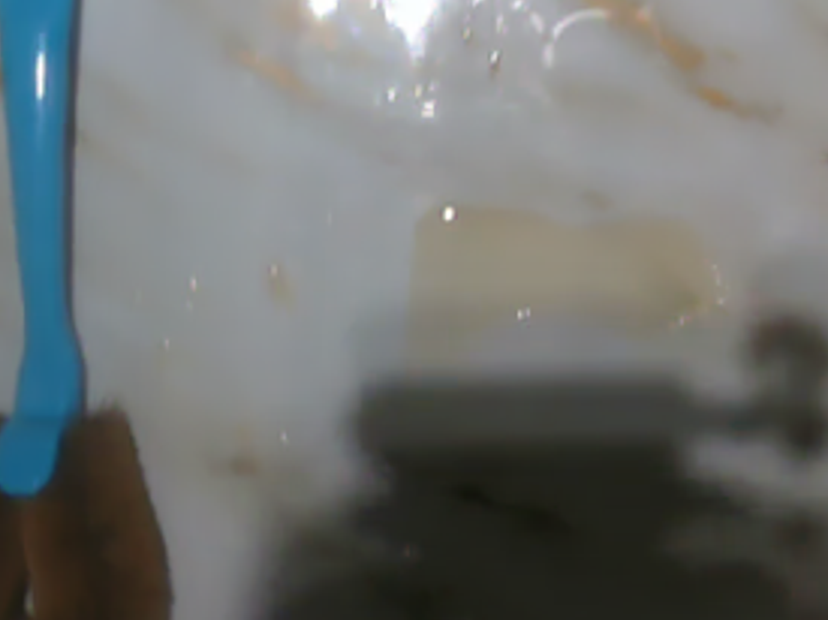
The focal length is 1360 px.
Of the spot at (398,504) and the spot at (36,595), the spot at (36,595) is higher.
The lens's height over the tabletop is 16.4 inches.
